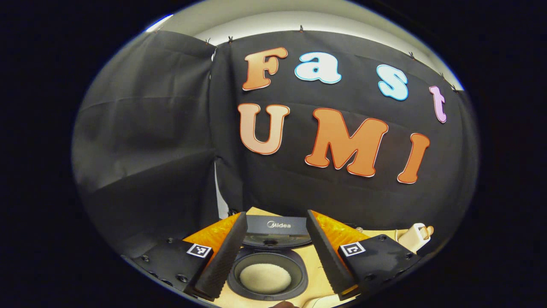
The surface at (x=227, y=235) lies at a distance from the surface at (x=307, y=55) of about eighty-three centimetres.
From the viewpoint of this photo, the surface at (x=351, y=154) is fifty-four centimetres away.
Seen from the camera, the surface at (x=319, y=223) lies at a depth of eleven centimetres.
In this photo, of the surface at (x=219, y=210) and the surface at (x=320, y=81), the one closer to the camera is the surface at (x=320, y=81).
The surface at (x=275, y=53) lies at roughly fifty-nine centimetres from the camera.
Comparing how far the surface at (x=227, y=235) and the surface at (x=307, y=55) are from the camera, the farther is the surface at (x=307, y=55).
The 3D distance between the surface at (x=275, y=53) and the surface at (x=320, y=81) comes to thirty-six centimetres.
